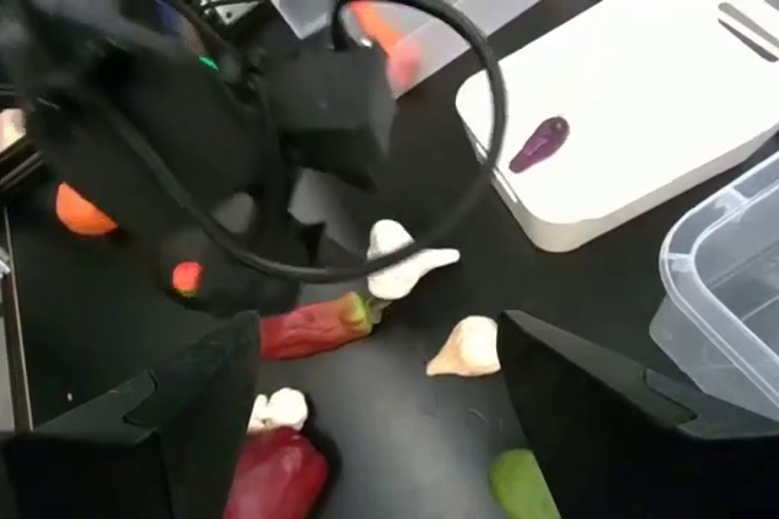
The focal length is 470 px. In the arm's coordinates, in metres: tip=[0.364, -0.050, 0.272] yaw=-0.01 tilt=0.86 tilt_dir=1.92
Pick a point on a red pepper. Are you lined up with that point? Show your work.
Red pepper: at (306, 332)
Where the gripper would land, going straight down: (502, 430)
Error right in the picture ≈ -0.141 m
Error up in the picture ≈ 0.077 m
Picture right, in the arm's axes = (cos(yaw), sin(yaw)) = (cos(-0.01), sin(-0.01)) = (1.000, -0.010)
Picture up, in the arm's axes = (-sin(yaw), cos(yaw)) = (0.010, 1.000)
Move = error right × picture right + error up × picture up = -0.141 × (1.000, -0.010) + 0.077 × (0.010, 1.000) = (-0.140, 0.078) m
New position = tip + move = (0.364, -0.050) + (-0.140, 0.078) = (0.224, 0.028) m
Distance to move = √((-0.140)² + 0.078²) = 0.160 m
Lined up (within 0.02 m)? 0.160 ≥ 0.02, so no
